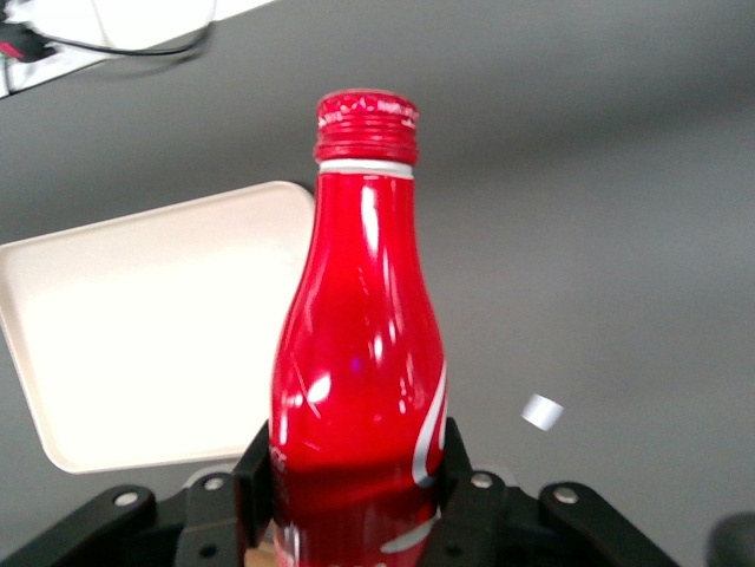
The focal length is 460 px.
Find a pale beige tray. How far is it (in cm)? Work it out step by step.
Location: (143, 319)
Edge pixels: (145, 213), (203, 459)
Apparent size = √((203 - 145)² + (459 - 213)²) = 253 px
Actual size ≈ 26.4 cm
Distance = focal length · actual size / apparent size = 460 · 26.4 / 253 = 48.0 cm
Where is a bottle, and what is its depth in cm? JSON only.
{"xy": [358, 418], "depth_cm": 11.2}
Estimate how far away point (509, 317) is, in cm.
41.5
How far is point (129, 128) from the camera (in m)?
0.443
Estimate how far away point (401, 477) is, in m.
0.116
